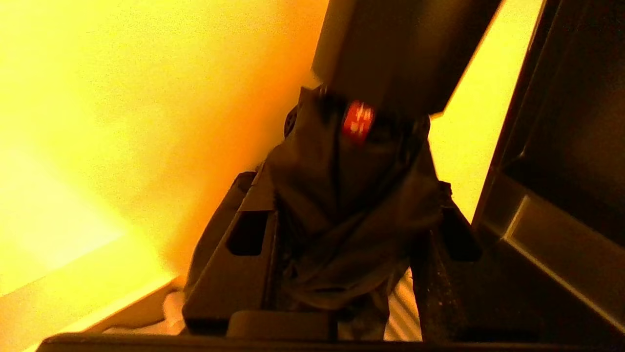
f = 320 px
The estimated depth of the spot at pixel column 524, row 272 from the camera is 65.3 cm.
